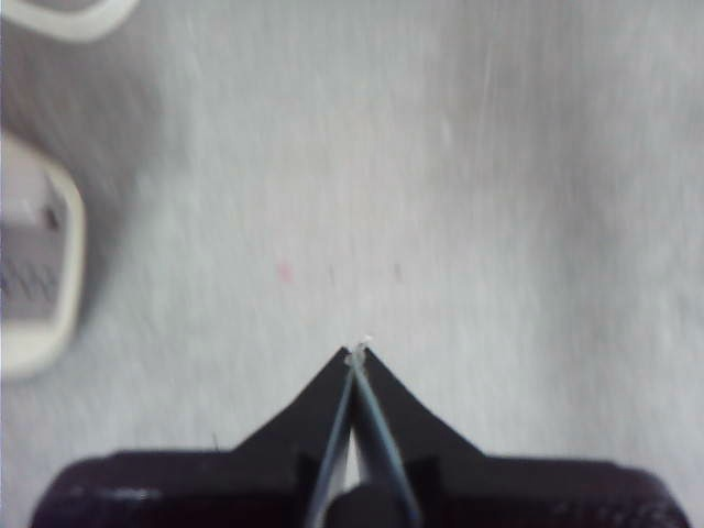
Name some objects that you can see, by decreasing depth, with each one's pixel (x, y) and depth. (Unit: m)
- white cable: [90, 23], 0.394 m
- white plastic container: [42, 217], 0.251 m

